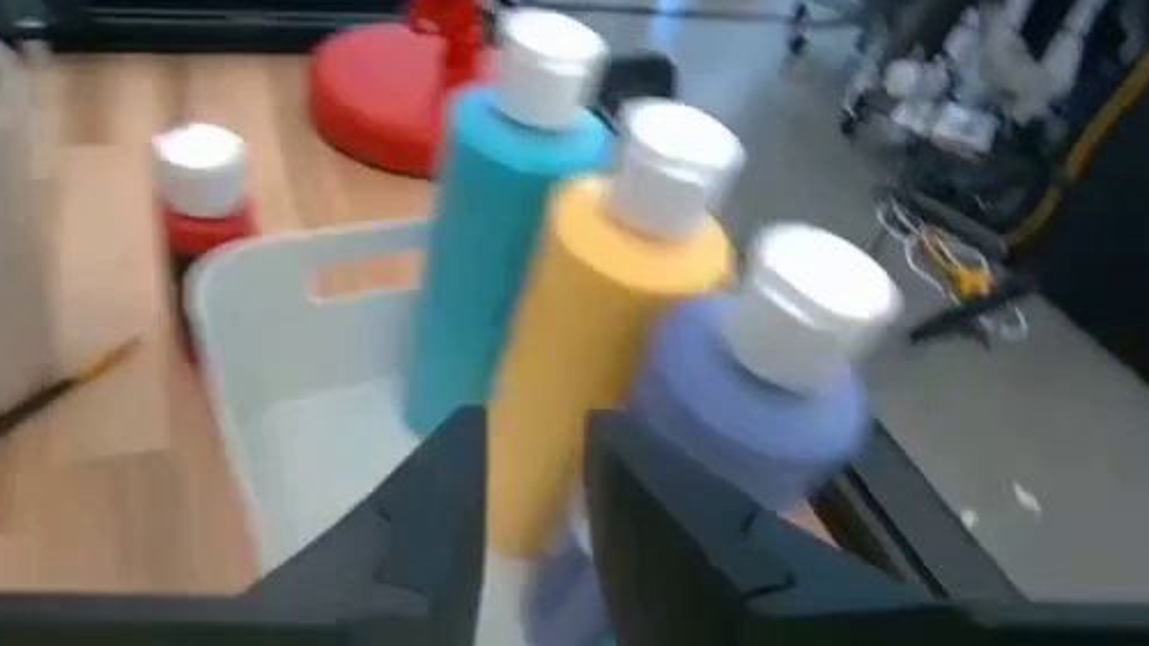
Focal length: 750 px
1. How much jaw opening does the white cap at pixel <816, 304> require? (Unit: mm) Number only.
28
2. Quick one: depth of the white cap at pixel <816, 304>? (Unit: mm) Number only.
140
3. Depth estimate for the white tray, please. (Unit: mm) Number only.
290
